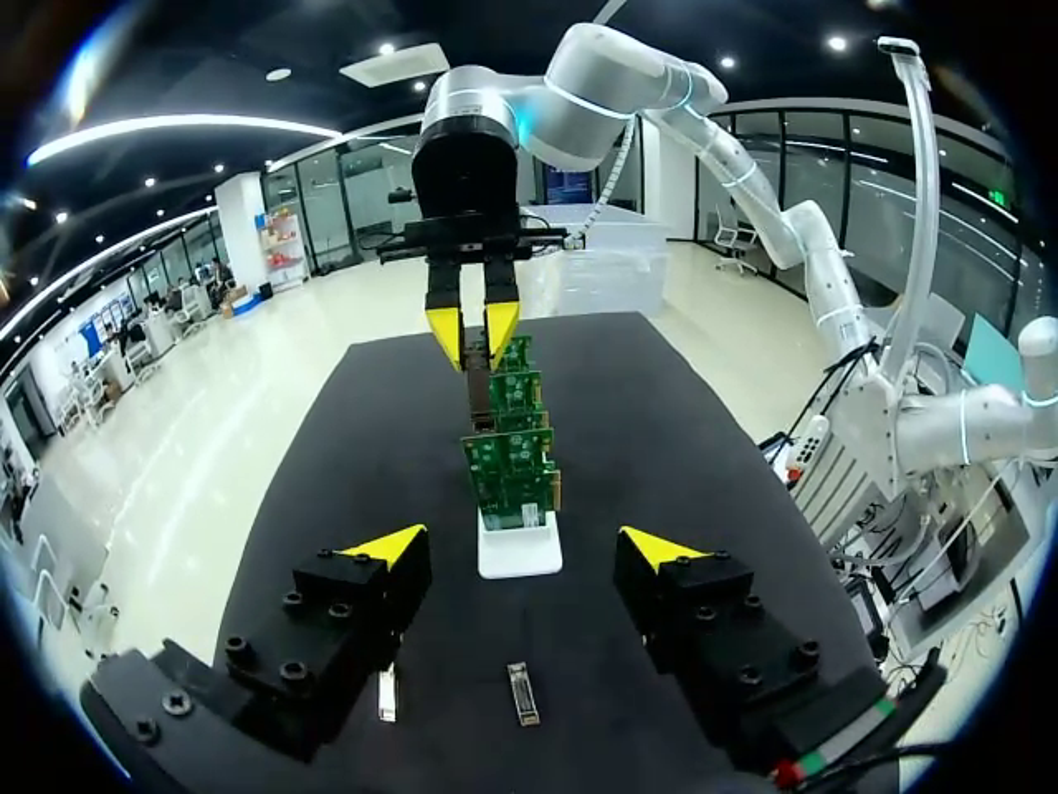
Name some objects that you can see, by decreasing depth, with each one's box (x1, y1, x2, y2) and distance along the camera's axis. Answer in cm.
white cabinet: [261, 210, 307, 291], 426.2 cm
office chair: [714, 202, 759, 275], 397.0 cm
green circuit board: [496, 410, 550, 433], 32.2 cm
white plastic stand: [478, 511, 562, 579], 31.6 cm
green circuit board: [489, 372, 542, 415], 31.1 cm
green circuit board: [463, 428, 560, 531], 26.8 cm

